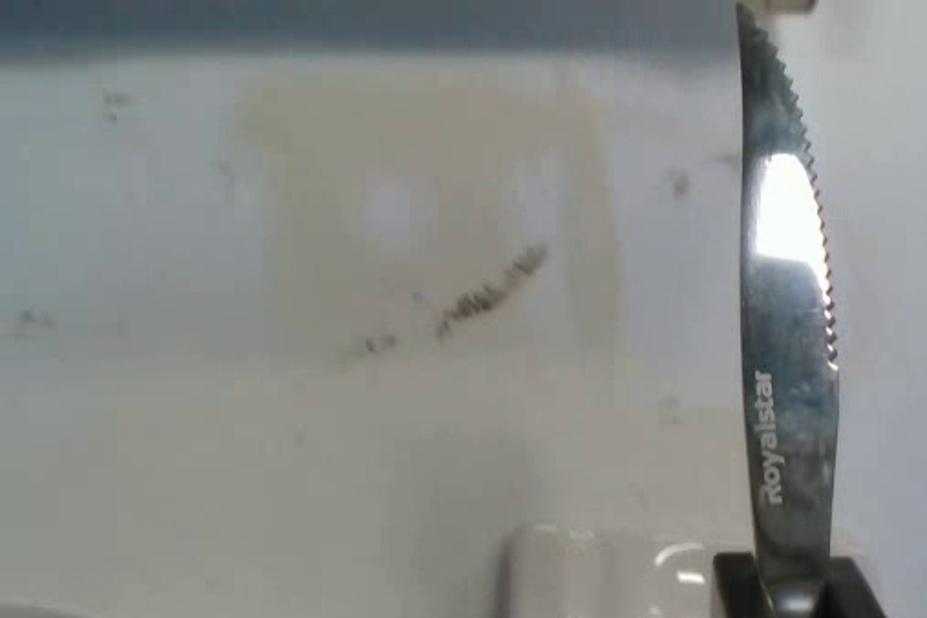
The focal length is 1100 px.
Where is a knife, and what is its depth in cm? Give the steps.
Pixel: (787, 302)
Opposite edges: (740, 325), (832, 321)
Size in pixels = sqrt((832 - 740)^2 + (325 - 321)^2) = 92 px
Actual size: about 1.5 cm
Distance = focal length * actual size / size in pixels = 1100 * 1.5 / 92 = 17.9 cm
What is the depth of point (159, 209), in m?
0.337
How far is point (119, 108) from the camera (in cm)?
34.8
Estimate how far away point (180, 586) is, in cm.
29.6
